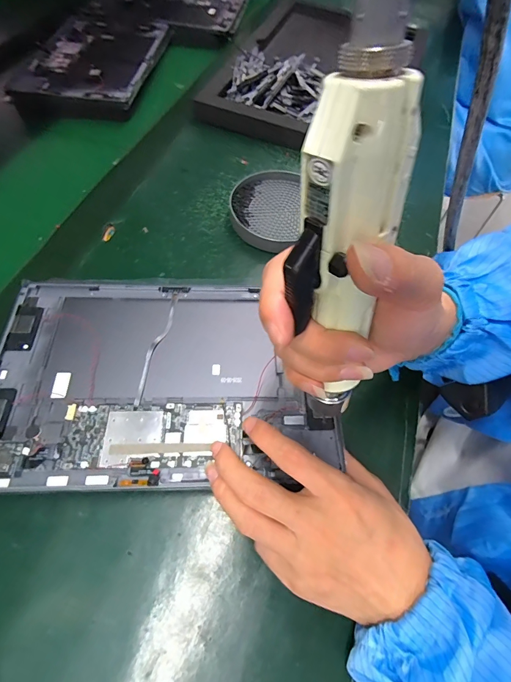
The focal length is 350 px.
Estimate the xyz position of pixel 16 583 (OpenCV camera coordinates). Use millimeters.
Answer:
(-154, 156, 222)

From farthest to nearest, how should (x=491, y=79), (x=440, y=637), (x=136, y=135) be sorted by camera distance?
(x=136, y=135)
(x=440, y=637)
(x=491, y=79)

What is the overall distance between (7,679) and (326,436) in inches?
9.40

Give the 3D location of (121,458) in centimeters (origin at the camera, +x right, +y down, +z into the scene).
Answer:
(-9.0, 7.9, 23.3)

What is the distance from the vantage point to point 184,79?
1.780 feet

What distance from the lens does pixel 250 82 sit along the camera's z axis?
0.485 metres

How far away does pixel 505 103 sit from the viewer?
0.698m

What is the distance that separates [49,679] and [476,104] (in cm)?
38.1

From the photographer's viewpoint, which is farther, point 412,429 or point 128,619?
point 412,429

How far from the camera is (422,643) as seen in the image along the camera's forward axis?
0.178 m

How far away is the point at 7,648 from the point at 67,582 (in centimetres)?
4.3

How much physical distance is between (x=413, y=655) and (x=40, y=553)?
0.232 meters

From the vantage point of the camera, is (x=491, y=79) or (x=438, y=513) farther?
(x=438, y=513)

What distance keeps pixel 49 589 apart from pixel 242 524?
0.453ft

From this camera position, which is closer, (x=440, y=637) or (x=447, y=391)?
(x=440, y=637)

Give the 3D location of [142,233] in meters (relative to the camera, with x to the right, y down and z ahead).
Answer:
(-0.120, -0.114, 0.371)

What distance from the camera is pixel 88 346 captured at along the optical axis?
0.919 ft

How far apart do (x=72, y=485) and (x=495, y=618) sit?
0.258 m

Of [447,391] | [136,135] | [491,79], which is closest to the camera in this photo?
[491,79]

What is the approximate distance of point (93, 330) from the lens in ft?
0.944

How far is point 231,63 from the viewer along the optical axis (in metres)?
0.510

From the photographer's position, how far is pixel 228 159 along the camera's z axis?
0.445 m

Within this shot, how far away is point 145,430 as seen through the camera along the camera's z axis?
24.4 centimetres
